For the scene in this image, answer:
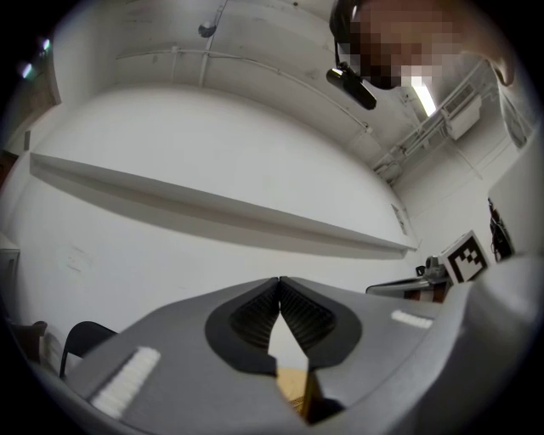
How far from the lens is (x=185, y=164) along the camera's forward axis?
1.694ft

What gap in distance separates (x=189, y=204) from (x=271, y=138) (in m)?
0.782

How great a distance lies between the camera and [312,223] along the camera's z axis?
0.719 meters

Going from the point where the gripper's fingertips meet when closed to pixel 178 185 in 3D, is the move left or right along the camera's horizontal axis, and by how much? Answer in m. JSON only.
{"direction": "left", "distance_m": 0.407}

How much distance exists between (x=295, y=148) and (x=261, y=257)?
0.909 m

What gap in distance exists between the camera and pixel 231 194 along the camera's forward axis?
0.547 metres

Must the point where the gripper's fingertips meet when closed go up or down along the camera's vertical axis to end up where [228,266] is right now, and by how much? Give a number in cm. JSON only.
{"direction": "down", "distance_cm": 18.0}

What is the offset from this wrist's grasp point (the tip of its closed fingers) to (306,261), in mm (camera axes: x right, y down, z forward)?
(188, 220, 623)

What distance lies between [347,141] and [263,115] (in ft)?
4.559

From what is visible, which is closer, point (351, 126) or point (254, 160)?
point (254, 160)

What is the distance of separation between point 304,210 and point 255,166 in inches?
14.63

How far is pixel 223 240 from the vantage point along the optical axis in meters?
0.599

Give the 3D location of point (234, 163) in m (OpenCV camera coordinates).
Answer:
(-0.211, -0.281, 0.641)

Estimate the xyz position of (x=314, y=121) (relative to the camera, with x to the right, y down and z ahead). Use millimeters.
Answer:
(561, -1312, 1506)

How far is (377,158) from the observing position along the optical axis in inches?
73.12

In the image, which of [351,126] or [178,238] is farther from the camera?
[351,126]

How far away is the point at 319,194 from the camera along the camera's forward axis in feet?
2.691

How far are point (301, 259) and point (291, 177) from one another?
19.70 inches

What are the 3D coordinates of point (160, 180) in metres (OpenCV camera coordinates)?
(-0.481, -0.151, 0.429)

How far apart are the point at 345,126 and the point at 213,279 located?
226.9 cm

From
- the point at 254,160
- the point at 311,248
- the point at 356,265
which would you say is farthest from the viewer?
the point at 356,265

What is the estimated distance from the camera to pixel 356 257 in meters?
0.945

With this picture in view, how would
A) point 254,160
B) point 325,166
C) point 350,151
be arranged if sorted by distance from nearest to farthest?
point 254,160, point 325,166, point 350,151

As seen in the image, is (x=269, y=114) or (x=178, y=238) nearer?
(x=178, y=238)

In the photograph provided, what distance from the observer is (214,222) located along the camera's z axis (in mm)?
617

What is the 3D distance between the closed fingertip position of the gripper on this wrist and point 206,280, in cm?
53.0

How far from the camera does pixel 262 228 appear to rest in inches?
28.01
